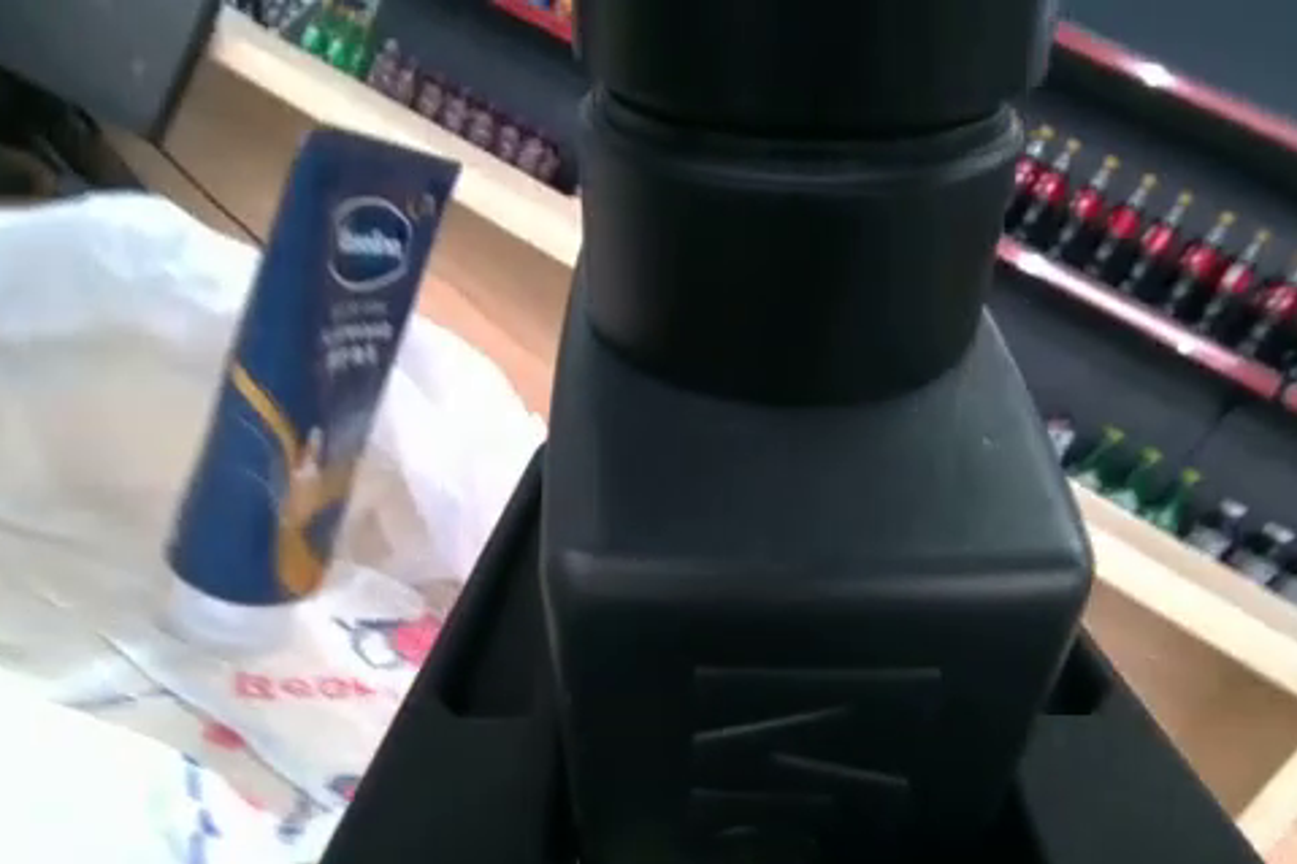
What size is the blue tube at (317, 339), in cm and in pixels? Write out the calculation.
True span ≈ 17.8 cm
Endpoints: (218, 640), (383, 144)
Apparent span = √((383 - 218)² + (640 - 144)²) = 523 px
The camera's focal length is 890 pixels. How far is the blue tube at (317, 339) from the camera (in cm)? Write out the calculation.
Depth = focal length × true span / apparent span = 890 × 17.8 / 523 = 30.3 cm
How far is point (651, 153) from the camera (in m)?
0.057
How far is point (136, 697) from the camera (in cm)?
28.4
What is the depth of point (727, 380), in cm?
6.4
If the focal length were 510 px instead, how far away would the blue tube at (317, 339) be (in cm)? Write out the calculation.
Depth = focal length × true span / apparent span = 510 × 17.8 / 523 = 17.4 cm
